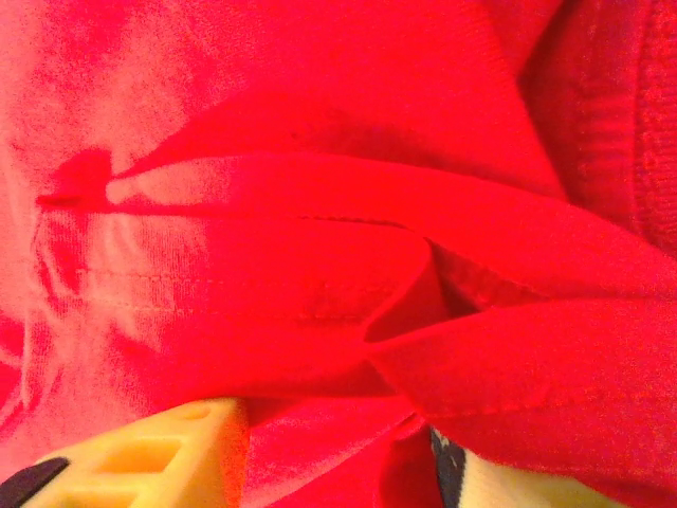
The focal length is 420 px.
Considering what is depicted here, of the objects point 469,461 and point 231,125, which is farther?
point 231,125

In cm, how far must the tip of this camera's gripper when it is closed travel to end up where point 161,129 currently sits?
7.6

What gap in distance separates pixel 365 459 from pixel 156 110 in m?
0.099

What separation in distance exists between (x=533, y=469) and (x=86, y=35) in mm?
124

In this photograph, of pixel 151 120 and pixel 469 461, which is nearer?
pixel 469 461

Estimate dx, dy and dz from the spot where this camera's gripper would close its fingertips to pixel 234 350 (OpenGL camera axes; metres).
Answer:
(-0.022, 0.016, 0.009)

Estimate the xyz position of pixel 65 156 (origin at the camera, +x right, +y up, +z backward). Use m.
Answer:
(-0.068, 0.025, -0.105)

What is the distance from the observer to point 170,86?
9.2cm

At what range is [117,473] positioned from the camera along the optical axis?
60 millimetres

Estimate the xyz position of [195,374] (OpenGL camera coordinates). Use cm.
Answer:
(-2.9, -2.5, -8.7)

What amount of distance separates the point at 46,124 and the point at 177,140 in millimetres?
40

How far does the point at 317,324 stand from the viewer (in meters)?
0.080

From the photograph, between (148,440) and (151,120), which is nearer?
(148,440)

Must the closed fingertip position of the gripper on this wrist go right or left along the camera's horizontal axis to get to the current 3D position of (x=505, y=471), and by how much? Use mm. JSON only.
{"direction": "right", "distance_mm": 23}

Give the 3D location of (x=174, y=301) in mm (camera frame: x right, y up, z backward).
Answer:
(-34, -10, -88)

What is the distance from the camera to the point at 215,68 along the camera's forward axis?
8.8 cm

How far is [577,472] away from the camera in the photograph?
5.7 cm

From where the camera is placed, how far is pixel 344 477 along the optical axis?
4.34 inches

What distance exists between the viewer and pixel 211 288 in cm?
8.5

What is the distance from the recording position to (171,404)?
90mm

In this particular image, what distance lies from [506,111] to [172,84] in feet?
0.229

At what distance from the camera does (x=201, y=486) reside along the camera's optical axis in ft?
0.207

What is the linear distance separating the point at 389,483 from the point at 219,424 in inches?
2.11

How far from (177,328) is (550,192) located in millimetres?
78
